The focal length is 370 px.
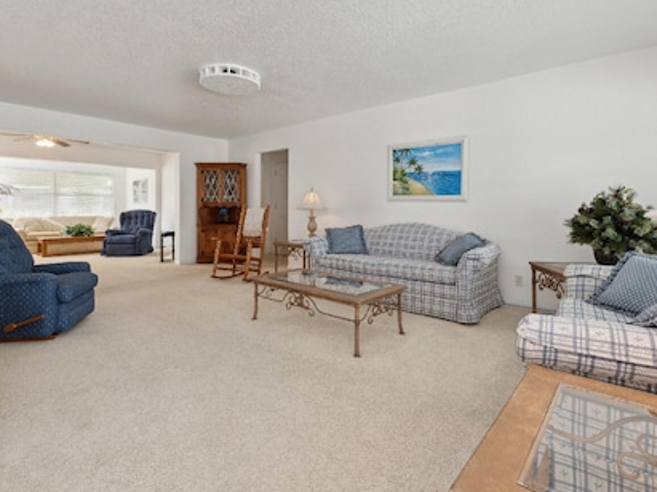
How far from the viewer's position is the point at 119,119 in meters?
5.32

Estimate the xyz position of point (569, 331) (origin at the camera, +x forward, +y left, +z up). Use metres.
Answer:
(1.19, -0.77, -0.27)

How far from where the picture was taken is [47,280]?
2875mm

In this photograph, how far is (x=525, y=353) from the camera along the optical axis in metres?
1.24

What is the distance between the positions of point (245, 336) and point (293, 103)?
9.70ft

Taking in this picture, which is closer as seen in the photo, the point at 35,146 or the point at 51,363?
the point at 51,363

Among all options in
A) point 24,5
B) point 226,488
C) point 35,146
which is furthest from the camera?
point 35,146

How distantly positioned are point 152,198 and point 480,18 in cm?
869

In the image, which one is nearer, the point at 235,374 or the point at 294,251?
the point at 235,374

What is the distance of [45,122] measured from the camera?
4801mm

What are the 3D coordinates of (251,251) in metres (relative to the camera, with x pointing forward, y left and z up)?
(5.84, 1.19, -0.06)

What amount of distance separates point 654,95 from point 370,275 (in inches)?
117

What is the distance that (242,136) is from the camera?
666cm

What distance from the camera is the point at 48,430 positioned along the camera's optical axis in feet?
5.85

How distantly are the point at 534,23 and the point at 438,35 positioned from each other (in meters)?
0.67

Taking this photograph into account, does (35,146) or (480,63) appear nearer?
(480,63)

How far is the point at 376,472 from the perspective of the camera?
1.49 meters

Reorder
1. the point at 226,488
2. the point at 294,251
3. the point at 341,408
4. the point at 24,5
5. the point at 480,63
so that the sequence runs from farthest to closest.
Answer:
the point at 294,251, the point at 480,63, the point at 24,5, the point at 341,408, the point at 226,488

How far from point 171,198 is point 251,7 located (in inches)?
254

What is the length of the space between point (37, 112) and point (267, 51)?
369 cm

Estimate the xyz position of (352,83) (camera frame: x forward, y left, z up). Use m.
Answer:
(3.83, -0.26, 1.75)

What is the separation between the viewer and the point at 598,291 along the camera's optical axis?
7.50ft

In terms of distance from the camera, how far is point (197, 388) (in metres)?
2.17
